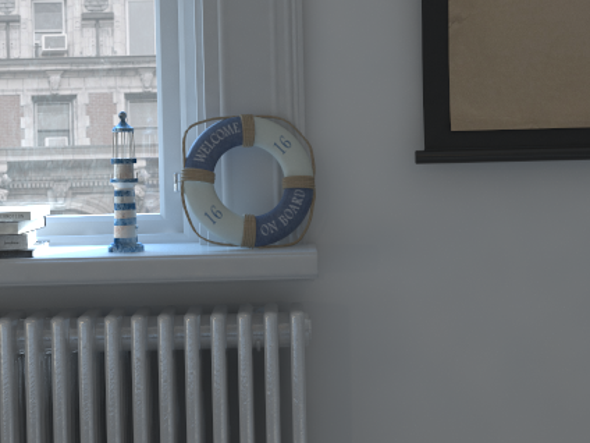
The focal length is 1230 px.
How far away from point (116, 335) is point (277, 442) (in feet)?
1.03

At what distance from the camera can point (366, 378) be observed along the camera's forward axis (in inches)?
85.4

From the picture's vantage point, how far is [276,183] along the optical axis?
213cm

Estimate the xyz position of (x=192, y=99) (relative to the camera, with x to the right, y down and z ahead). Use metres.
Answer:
(-0.18, -0.22, 2.21)

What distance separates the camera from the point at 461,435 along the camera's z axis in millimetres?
2178

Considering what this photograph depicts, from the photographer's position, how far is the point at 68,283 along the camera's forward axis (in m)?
1.98

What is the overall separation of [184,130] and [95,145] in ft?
0.58

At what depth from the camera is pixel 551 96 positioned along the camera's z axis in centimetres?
212

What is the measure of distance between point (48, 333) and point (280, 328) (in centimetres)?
38

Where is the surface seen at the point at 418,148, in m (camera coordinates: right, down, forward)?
(0.21, -0.13, 2.15)

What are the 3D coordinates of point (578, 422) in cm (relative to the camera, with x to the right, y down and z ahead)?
(50, 35, 218)

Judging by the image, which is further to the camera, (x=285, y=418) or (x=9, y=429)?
(x=285, y=418)

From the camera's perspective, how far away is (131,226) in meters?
2.06

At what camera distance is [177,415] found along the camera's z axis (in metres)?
2.10

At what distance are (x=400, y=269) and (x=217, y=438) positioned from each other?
0.43 meters

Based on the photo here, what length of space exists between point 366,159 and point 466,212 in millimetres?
198

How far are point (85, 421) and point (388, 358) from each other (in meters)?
0.53

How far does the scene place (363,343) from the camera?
2.17 meters

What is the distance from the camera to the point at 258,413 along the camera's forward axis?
2173 mm
